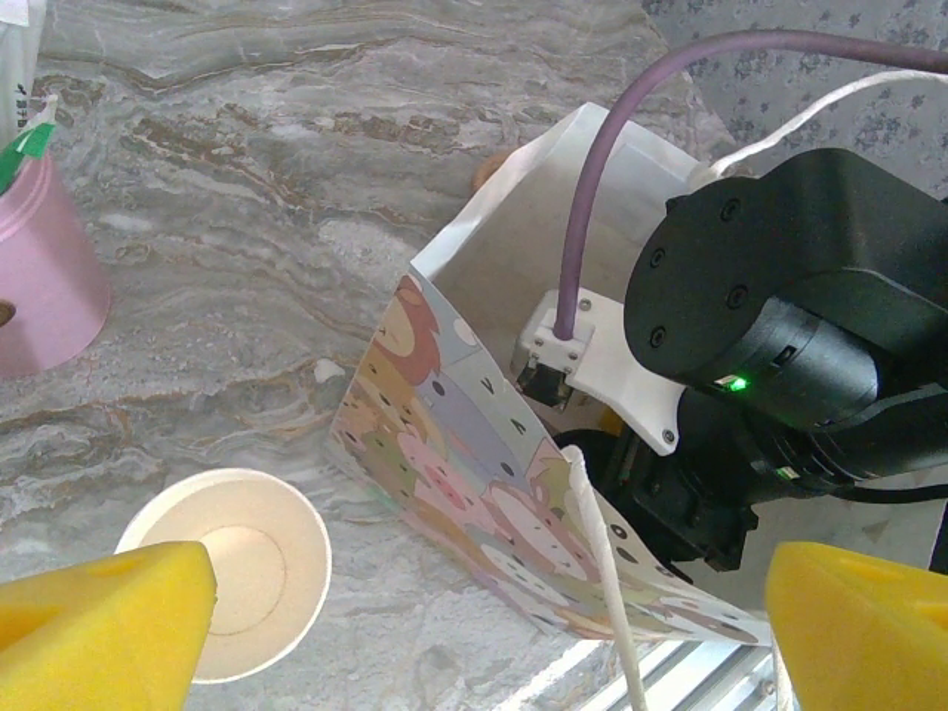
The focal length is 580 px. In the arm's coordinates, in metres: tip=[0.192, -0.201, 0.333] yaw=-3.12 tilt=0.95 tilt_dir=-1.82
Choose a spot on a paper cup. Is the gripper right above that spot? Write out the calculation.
Paper cup: pixel (258, 526)
Going straight down, the gripper lands at: (312, 620)
Gap right in the picture ≈ -0.041 m
Gap up in the picture ≈ 0.050 m
Picture right, in the arm's axes = (cos(yaw), sin(yaw)) = (cos(-3.12), sin(-3.12)) = (-1.000, -0.022)
Picture up, in the arm's axes = (-sin(yaw), cos(yaw)) = (0.022, -1.000)
Move = gap right * picture right + gap up * picture up = -0.041 * (-1.000, -0.022) + 0.050 * (0.022, -1.000) = (0.042, -0.049) m
New position = tip + move = (0.192, -0.201) + (0.042, -0.049) = (0.234, -0.250) m
Length of the move = sqrt(0.042^2 + (-0.049)^2) = 0.065 m
Lined up (within 0.02 m)? 0.065 >= 0.02, so no
